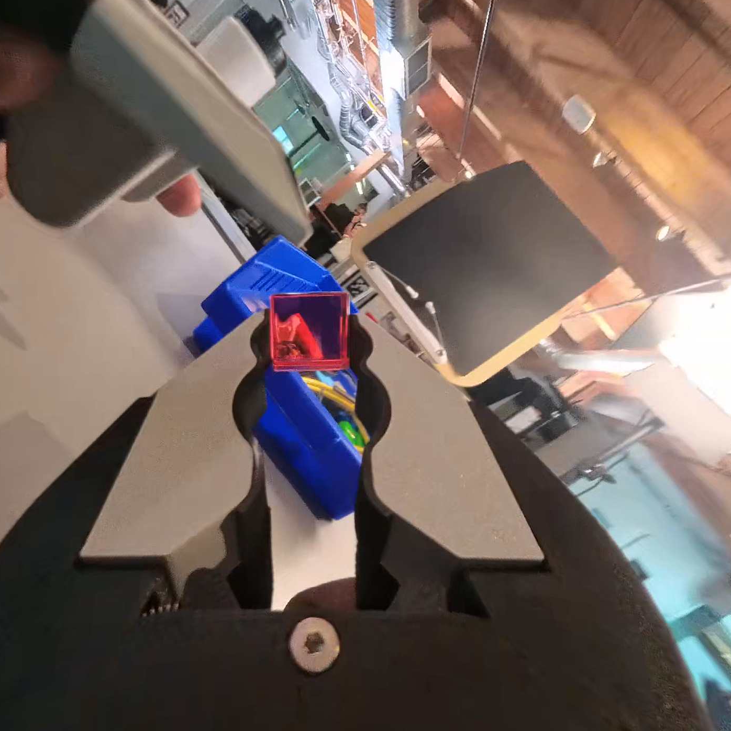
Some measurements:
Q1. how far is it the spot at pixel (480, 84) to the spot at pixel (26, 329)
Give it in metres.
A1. 5.484

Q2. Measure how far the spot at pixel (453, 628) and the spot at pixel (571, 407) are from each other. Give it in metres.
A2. 1.938

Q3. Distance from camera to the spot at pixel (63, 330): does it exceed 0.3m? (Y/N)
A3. N.

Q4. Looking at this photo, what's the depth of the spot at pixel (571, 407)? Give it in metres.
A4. 1.818

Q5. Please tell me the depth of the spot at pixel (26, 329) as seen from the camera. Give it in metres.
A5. 0.170

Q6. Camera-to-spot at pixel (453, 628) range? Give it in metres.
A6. 0.055

